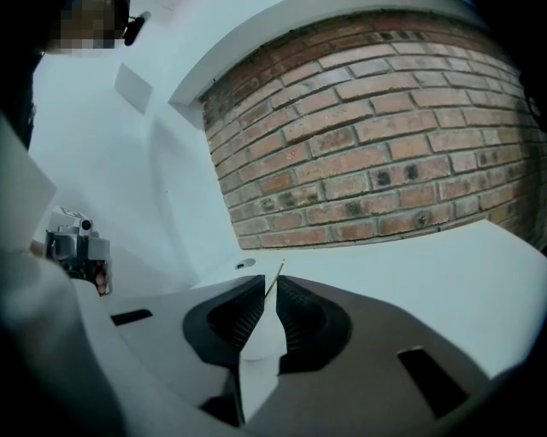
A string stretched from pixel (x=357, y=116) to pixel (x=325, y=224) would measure two hundred ninety-two millimetres.
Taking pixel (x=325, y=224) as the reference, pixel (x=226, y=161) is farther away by ninety-eight millimetres.
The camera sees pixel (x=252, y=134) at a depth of three hundred sixty-five millimetres.
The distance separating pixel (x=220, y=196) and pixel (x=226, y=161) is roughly one hundred thirty-seven millimetres.
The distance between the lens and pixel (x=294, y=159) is three hundred thirty-one millimetres.
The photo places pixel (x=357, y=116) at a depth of two hundred thirty-one millimetres.
